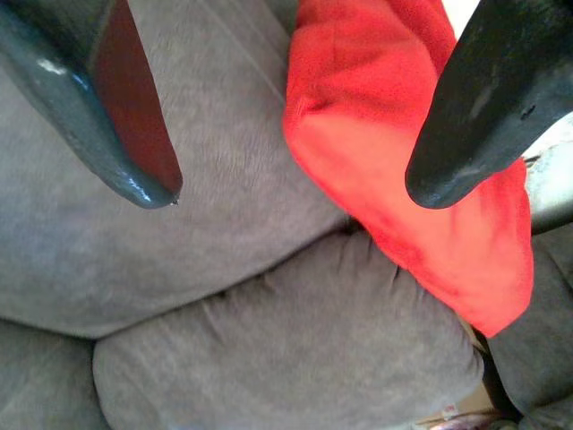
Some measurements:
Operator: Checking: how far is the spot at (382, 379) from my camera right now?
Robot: Roughly 37.0 centimetres.
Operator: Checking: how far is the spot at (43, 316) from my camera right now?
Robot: Roughly 48.6 centimetres.
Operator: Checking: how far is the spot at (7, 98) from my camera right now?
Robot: Roughly 24.5 centimetres.
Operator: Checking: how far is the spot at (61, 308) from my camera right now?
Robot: Roughly 46.5 centimetres.
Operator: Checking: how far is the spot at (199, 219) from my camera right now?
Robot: Roughly 34.4 centimetres.
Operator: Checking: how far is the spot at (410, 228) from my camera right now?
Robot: Roughly 25.2 centimetres.
